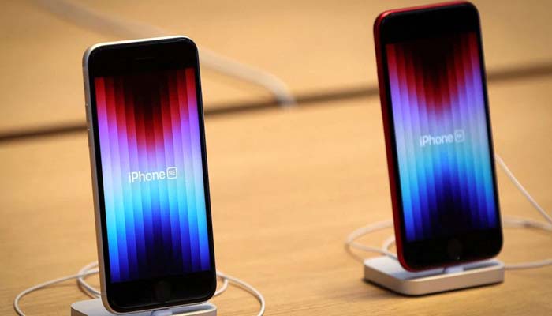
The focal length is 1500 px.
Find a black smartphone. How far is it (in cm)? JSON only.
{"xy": [149, 174], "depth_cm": 75.9}
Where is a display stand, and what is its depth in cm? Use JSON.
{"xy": [432, 276], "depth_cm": 80.4}
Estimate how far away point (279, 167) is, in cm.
104.4
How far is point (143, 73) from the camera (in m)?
0.763
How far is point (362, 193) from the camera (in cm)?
97.6
